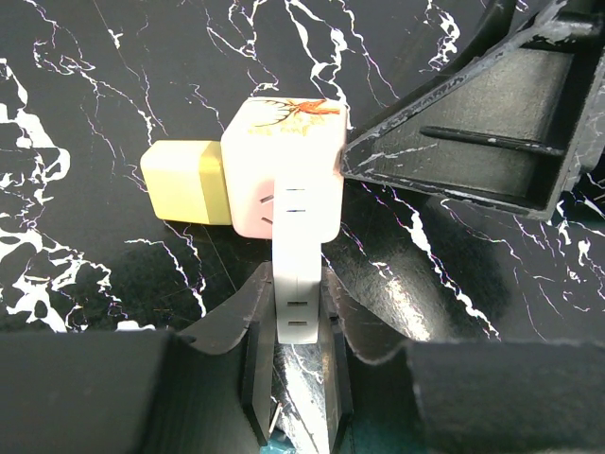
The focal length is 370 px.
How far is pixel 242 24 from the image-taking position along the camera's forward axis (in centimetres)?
27.1

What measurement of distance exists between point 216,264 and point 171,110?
0.107 meters

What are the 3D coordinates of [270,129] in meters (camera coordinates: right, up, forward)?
(-0.015, 0.046, 0.167)

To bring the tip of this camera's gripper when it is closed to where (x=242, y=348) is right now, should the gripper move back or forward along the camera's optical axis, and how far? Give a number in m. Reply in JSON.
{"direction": "back", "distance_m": 0.079}

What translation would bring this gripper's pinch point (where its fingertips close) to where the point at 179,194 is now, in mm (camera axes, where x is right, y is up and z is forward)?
(-60, 37, 32)

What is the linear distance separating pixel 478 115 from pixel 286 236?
87 mm

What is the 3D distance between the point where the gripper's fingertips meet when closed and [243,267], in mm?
80

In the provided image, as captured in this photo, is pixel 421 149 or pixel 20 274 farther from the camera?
pixel 20 274

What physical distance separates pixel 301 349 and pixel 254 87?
0.585 feet

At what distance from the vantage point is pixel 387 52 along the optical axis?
11.51 inches

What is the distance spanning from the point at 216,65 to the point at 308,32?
0.259ft

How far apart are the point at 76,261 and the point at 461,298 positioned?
0.238 metres

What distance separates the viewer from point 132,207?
0.715 ft

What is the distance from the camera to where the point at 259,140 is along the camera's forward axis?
161mm

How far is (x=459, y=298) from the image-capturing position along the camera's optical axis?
24.5 cm

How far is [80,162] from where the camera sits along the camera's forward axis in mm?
219

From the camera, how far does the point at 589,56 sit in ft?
0.400

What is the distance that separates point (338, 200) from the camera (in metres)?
0.178

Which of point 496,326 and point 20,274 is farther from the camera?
point 496,326

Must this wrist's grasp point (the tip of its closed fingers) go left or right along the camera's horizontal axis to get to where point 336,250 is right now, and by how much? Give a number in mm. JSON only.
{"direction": "right", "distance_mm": 23}

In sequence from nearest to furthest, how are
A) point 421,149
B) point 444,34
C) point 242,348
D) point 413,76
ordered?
point 242,348
point 421,149
point 413,76
point 444,34

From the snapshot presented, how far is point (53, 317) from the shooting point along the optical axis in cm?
19.4

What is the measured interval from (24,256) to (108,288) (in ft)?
0.157

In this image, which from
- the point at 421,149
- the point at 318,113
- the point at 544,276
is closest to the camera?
the point at 421,149

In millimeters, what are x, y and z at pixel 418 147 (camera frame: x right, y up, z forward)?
(46, 34, 148)

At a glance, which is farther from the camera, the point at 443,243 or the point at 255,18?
the point at 255,18

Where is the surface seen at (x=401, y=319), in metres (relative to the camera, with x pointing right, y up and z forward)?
(0.062, -0.056, 0.233)
